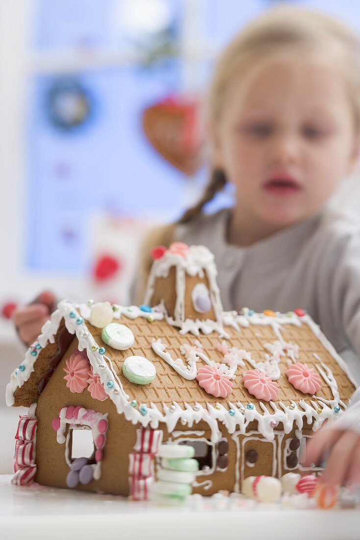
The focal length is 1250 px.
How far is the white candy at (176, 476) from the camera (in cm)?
66.7
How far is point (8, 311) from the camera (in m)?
1.652
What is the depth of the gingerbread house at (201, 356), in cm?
72.4
